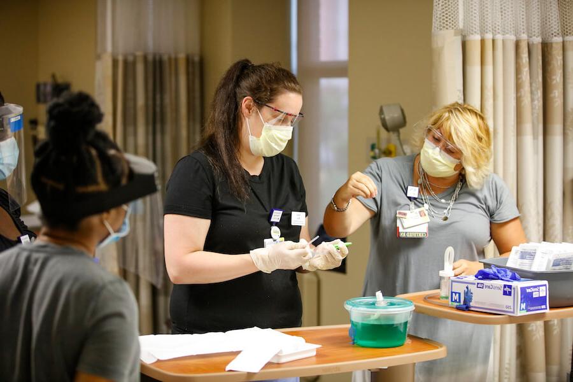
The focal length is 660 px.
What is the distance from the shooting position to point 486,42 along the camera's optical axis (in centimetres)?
300

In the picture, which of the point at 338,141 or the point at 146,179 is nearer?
the point at 146,179

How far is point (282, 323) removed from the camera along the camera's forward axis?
2.21m

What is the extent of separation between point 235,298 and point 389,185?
2.74 feet

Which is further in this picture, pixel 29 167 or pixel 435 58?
pixel 29 167

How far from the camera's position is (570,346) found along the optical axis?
314 centimetres

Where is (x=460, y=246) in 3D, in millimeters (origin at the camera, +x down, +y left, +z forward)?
(213, -667, 2533)

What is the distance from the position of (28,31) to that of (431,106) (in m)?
3.95

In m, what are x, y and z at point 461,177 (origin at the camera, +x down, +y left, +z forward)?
(-0.05, -0.70, 2.65)

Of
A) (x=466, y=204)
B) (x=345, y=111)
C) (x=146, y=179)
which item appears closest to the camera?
(x=146, y=179)

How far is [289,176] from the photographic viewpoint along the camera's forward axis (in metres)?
2.38

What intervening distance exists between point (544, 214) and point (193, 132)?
268 centimetres

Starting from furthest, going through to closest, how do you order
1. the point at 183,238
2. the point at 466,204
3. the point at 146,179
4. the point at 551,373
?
the point at 551,373, the point at 466,204, the point at 183,238, the point at 146,179

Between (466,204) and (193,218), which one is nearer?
(193,218)

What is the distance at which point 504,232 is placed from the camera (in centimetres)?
258

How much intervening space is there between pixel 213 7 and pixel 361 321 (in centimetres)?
352

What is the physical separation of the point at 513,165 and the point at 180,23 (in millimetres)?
2811

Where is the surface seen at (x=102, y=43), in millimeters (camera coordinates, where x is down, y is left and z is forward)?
(-1038, 1293, 4656)

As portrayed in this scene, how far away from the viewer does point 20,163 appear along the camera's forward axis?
8.31ft

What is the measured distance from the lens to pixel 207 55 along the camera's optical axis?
4.96 metres

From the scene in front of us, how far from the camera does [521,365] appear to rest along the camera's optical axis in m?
3.13

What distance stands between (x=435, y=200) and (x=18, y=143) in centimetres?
160

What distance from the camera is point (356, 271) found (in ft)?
13.6
